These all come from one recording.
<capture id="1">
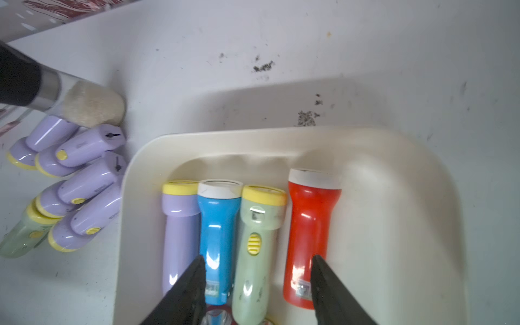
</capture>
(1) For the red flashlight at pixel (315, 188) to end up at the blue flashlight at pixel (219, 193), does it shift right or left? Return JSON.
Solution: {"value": "left"}
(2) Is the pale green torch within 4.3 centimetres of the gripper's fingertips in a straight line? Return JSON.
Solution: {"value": false}
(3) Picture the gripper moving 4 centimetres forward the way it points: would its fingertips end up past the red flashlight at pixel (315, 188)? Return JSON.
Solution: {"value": false}
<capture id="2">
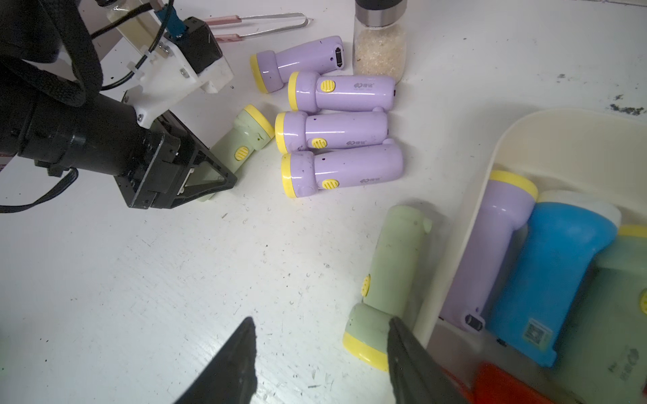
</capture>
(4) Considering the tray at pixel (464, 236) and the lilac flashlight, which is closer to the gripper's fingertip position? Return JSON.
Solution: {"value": "tray"}
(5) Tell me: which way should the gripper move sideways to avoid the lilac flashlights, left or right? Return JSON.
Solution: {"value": "left"}
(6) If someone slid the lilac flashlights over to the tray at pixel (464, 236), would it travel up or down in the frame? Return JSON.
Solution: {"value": "down"}
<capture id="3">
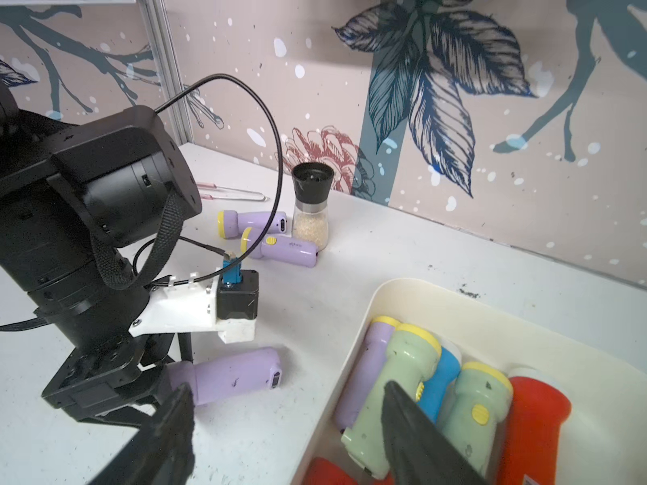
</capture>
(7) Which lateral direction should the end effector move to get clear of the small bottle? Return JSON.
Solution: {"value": "left"}
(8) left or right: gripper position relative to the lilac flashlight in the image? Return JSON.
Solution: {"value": "right"}
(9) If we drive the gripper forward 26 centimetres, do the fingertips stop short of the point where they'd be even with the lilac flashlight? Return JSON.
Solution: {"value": true}
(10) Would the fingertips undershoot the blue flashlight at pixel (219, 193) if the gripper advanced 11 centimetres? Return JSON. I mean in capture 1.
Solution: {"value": false}
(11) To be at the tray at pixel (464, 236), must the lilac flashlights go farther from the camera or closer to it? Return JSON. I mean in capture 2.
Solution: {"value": "closer"}
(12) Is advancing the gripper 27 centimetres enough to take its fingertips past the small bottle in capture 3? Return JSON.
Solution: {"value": false}
